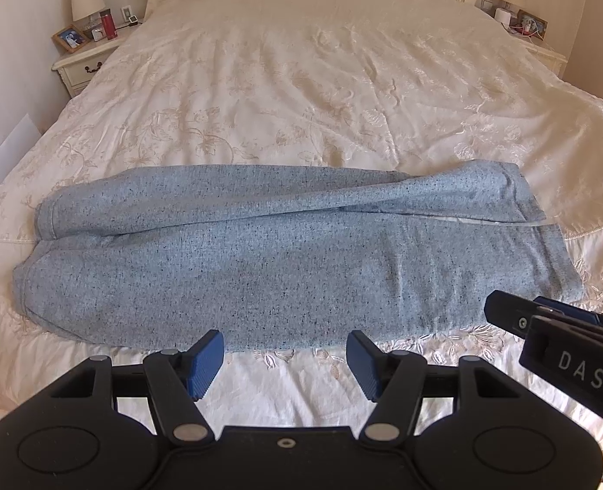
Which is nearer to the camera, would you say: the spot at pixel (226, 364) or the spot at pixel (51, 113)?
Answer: spot at pixel (226, 364)
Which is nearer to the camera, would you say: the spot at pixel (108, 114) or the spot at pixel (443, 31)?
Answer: spot at pixel (108, 114)
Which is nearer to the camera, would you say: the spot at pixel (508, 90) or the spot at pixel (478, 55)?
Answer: spot at pixel (508, 90)
